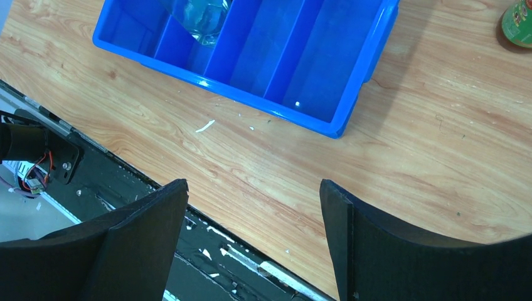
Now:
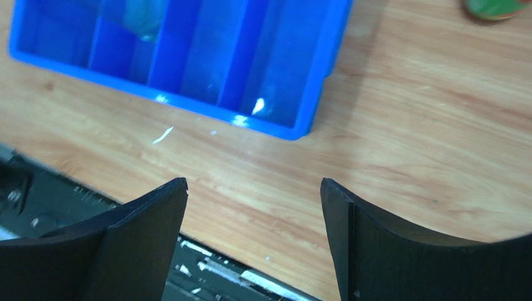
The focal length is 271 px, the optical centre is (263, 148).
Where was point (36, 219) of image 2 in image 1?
[80, 191]
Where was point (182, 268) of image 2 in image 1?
[204, 251]
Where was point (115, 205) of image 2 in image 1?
[150, 187]
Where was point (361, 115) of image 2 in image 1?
[391, 124]
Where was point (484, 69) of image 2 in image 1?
[516, 92]
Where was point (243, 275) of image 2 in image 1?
[261, 265]
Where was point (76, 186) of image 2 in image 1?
[120, 165]
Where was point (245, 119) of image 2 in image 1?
[286, 112]
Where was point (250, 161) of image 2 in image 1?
[282, 157]
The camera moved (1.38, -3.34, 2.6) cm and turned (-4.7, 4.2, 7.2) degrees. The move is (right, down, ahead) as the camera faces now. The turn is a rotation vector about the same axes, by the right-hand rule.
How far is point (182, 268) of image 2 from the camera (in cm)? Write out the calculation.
Same point in image 1: (204, 251)
Lens distortion: small
Without the rotation = (204, 251) rotated by (4.7, -4.2, -7.2) degrees = (197, 235)
Disparity in y = 235 - 268 = -33 px
Pixels from centre = 235 - 148 = 87 px
Depth = (focal length × move down - pixels from centre × move ahead) / disparity = (271 × (-3.34) - 87 × 2.6) / (-33) = (-905.14 - 226.2) / (-33) = -1131.34 / (-33) = 34.3 cm
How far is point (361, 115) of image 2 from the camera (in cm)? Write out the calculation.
Same point in image 1: (391, 124)
Lens distortion: small
Without the rotation = (391, 124) rotated by (4.7, -4.2, -7.2) degrees = (364, 88)
Disparity in y = 88 - 115 = -27 px
Pixels from centre = 88 - 148 = -60 px
Depth = (focal length × move down - pixels from centre × move ahead) / disparity = (271 × (-3.34) - (-60) × 2.6) / (-27) = (-905.14 - (-156)) / (-27) = -749.14 / (-27) = 27.7 cm
